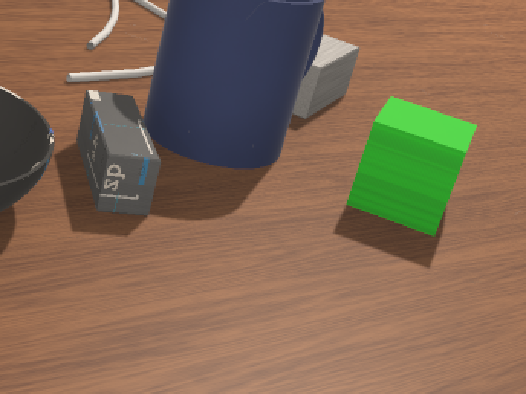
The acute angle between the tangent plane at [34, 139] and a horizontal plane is 67°.
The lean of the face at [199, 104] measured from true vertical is 0°.
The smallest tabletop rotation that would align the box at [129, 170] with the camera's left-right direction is 74°.
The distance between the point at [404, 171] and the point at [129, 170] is 14.5 centimeters.
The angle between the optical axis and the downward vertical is 66°.
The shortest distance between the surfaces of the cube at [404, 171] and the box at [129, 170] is 11.1 centimeters.
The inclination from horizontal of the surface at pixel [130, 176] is 90°.
